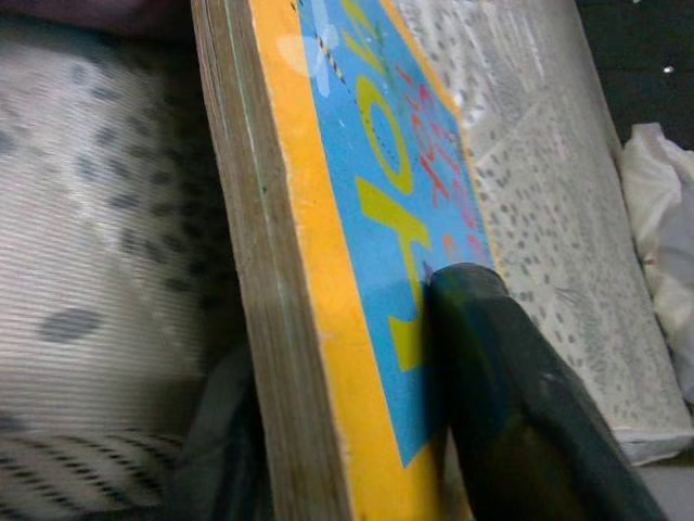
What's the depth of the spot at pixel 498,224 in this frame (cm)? 26.9 cm.
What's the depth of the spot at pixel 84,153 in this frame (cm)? 9.0 cm.
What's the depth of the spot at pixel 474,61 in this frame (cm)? 32.9 cm.
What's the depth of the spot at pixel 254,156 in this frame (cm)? 7.0 cm.
